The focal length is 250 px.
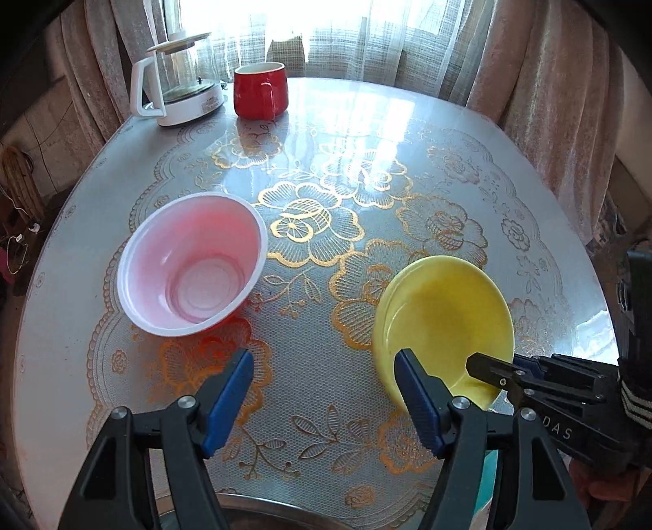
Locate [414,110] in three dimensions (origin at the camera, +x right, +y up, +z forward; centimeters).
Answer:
(19.0, 36.4, 40.6)

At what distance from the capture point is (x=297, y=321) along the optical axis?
0.190 m

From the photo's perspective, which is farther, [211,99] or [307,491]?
[211,99]

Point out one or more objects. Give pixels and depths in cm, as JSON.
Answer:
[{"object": "tilted yellow bowl", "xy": [441, 322], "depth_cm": 18.5}, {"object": "pink bowl", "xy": [192, 262], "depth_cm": 19.8}, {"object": "table", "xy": [469, 170], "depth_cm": 31.9}]

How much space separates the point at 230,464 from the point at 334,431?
3.18 inches

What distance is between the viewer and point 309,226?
23.3cm

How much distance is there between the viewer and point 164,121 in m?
0.295

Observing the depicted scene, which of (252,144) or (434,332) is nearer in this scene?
(434,332)

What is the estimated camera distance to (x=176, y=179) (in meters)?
0.254

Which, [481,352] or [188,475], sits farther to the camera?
[481,352]

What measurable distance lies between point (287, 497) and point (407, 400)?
123 mm

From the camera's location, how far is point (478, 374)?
0.488 feet

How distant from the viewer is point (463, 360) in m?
0.173

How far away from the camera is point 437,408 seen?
7.3cm

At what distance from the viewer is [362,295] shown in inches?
8.08

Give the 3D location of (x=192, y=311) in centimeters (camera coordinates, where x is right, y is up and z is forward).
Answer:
(-10.7, -2.2, 18.4)

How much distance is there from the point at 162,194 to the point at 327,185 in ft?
0.655
